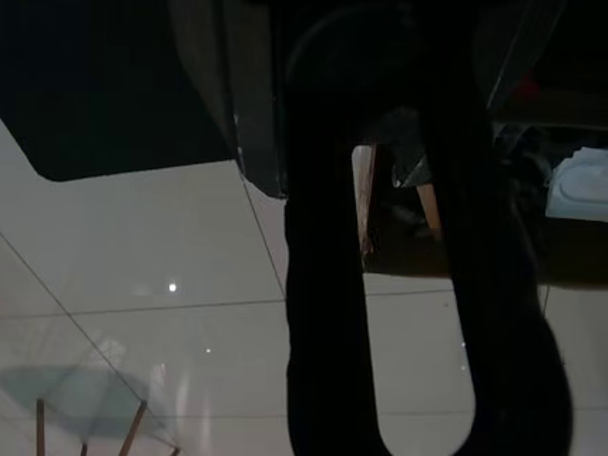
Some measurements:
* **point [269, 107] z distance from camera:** 2.6 in
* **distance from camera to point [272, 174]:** 2.9 in
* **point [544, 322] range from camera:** 2.4 in
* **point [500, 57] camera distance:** 2.7 in
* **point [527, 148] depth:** 30.9 in
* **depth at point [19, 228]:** 42.7 in
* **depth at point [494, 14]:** 2.6 in
